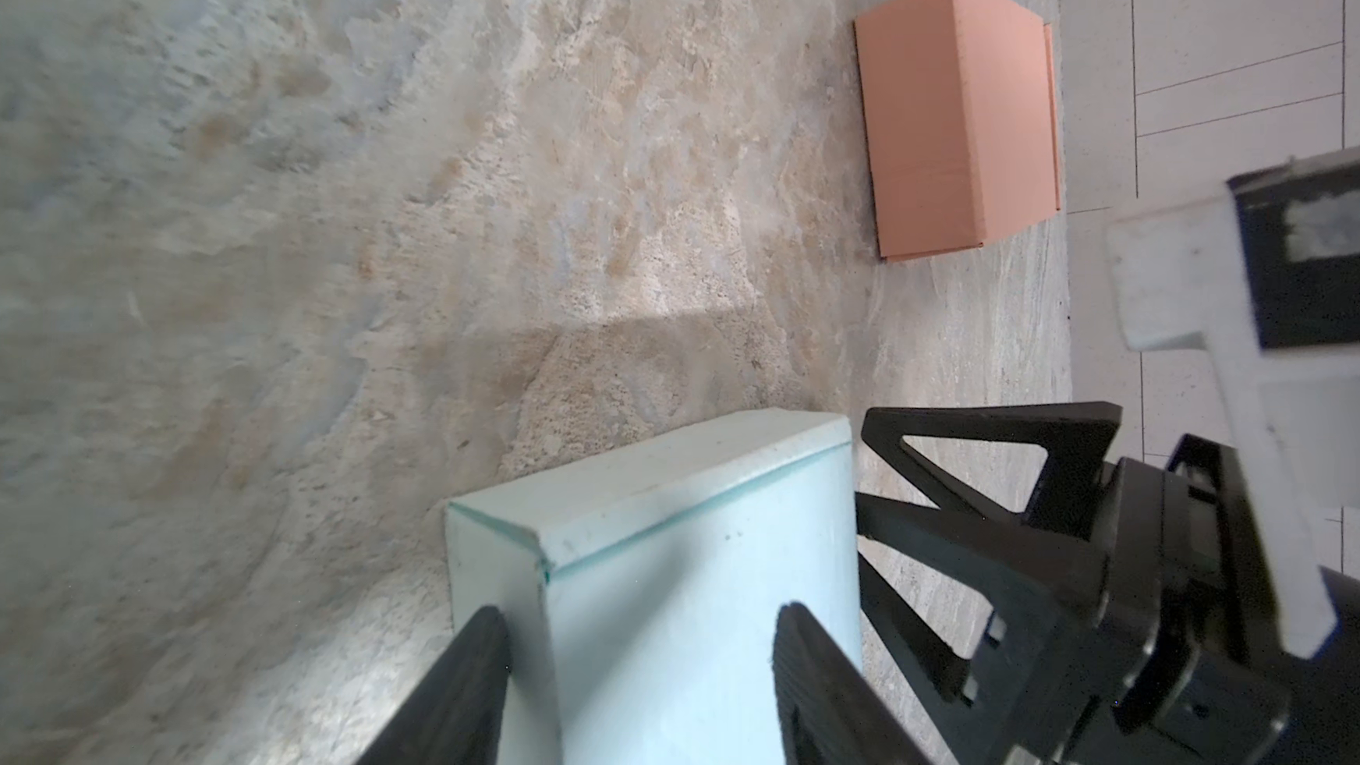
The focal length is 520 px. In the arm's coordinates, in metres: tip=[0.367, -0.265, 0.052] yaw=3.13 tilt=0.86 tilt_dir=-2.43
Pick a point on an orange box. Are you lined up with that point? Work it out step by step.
Orange box: at (955, 50)
Spot straight below the gripper: (632, 632)
Error right in the picture: about 0.162 m
Error up in the picture: about 0.161 m
Picture right, in the arm's axes = (cos(yaw), sin(yaw)) = (cos(3.13), sin(3.13)) = (-1.000, 0.012)
Picture up, in the arm's axes = (-sin(yaw), cos(yaw)) = (-0.012, -1.000)
Move = error right * picture right + error up * picture up = 0.162 * (-1.000, 0.012) + 0.161 * (-0.012, -1.000) = (-0.164, -0.159) m
New position = tip + move = (0.367, -0.265) + (-0.164, -0.159) = (0.203, -0.424) m
Length of the move = sqrt((-0.164)^2 + (-0.159)^2) = 0.228 m
Lined up (within 0.02 m)? 0.228 >= 0.02, so no
